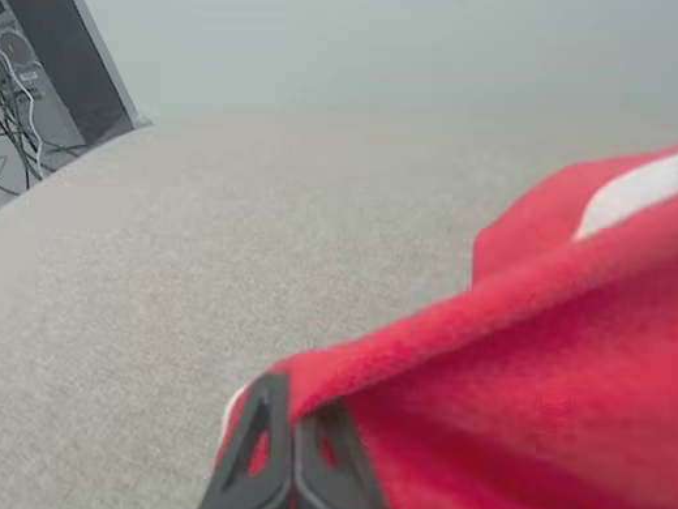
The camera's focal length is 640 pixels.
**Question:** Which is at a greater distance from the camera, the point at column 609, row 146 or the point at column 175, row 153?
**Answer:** the point at column 175, row 153

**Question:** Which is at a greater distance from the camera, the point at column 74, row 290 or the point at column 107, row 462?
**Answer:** the point at column 74, row 290

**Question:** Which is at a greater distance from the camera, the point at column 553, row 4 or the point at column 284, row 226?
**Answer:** the point at column 553, row 4

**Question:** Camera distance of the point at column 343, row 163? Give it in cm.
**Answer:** approx. 38.0 centimetres

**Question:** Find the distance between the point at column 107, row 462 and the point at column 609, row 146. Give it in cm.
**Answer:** approx. 26.8 centimetres

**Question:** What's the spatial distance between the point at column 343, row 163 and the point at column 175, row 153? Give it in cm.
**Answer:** approx. 16.2 centimetres

